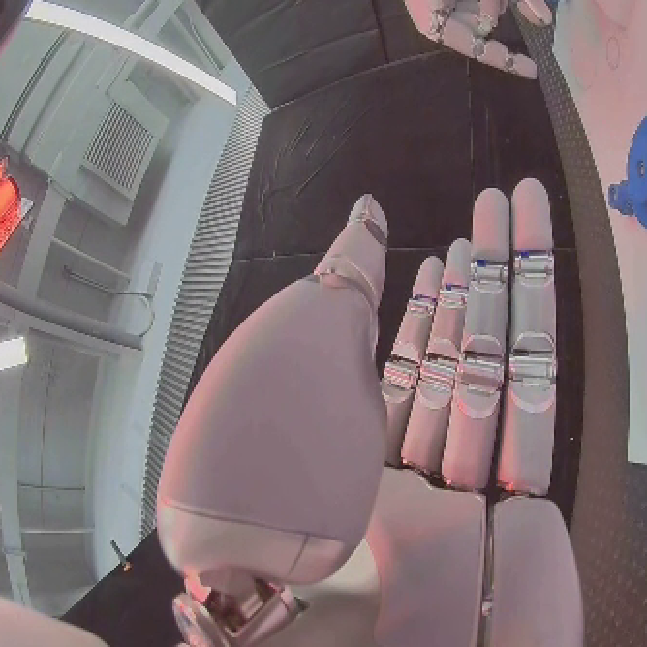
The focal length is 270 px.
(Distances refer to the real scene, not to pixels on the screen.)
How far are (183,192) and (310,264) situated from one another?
1.341 metres

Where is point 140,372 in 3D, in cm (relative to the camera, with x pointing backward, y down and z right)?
(-152.4, 26.8, -122.8)

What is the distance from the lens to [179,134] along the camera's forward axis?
1.936 meters

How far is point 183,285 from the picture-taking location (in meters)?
1.437

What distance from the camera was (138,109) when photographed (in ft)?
5.086

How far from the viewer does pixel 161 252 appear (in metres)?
1.623

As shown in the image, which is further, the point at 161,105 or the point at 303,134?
the point at 161,105

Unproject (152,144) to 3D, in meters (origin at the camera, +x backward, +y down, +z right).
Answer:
(-1.714, -1.149, -1.427)

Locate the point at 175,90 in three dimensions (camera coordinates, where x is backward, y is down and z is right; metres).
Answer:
(-1.891, -1.731, -1.437)

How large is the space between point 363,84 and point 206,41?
6.998ft

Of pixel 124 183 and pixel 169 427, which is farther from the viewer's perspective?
pixel 124 183

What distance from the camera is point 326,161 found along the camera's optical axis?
1019 mm

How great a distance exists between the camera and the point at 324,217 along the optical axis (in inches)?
37.80

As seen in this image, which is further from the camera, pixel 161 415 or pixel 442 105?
pixel 161 415

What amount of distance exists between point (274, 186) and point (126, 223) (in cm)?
152.6

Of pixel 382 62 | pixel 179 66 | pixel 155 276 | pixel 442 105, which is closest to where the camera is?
pixel 442 105

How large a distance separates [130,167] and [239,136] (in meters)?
0.973

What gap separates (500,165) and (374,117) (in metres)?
0.532

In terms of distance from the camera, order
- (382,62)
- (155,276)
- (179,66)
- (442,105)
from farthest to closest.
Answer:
(155,276) → (179,66) → (382,62) → (442,105)

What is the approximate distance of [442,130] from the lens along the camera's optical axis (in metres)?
0.762

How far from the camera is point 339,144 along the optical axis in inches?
39.33

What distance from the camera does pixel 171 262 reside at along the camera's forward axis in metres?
1.547

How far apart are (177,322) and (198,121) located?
4.747ft
